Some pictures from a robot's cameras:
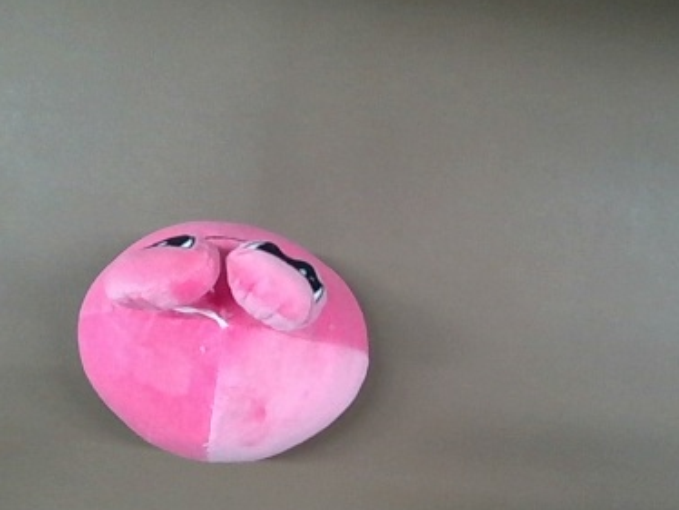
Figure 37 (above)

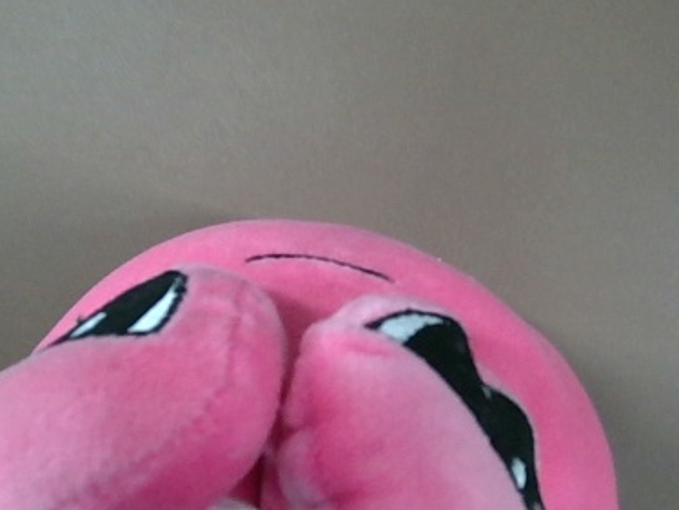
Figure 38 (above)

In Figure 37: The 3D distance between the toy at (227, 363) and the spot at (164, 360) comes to 4cm.
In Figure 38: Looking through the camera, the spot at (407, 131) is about 26cm away.
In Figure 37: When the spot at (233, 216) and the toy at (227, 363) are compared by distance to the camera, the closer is the toy at (227, 363).
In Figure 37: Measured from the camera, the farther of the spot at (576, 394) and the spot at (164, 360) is the spot at (576, 394).
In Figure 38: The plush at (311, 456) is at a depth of 11cm.
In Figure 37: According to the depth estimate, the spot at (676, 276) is 55cm from the camera.
